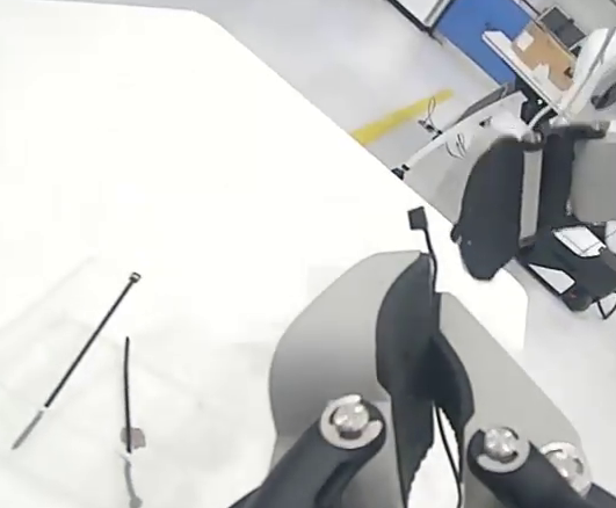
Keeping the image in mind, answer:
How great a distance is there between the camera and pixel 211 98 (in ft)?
2.040

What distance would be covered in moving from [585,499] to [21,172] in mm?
395

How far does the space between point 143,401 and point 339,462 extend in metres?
0.245

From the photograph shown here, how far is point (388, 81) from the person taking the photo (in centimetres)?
356.0

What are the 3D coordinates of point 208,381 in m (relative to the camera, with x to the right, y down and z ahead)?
(-0.058, 0.075, 0.340)

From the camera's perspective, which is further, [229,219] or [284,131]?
[284,131]

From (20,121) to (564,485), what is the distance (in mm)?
442

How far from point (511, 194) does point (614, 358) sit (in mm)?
2697

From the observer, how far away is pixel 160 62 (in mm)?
613

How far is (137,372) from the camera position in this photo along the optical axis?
0.318 metres

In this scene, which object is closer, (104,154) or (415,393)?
(415,393)

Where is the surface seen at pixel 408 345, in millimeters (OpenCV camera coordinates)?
(21, 19, 114)

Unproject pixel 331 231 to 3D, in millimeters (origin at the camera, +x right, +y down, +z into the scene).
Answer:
(24, -23, 561)

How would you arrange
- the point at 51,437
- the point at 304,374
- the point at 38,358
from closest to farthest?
the point at 304,374
the point at 51,437
the point at 38,358

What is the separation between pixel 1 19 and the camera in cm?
50.9

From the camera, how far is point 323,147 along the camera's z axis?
0.699 metres

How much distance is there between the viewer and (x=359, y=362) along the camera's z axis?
100 millimetres

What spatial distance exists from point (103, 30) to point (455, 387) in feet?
1.938

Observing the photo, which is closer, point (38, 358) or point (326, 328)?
point (326, 328)

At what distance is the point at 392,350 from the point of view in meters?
0.108

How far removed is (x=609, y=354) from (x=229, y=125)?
249.0cm

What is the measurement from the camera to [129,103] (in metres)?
0.522

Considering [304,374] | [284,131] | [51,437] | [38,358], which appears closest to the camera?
[304,374]
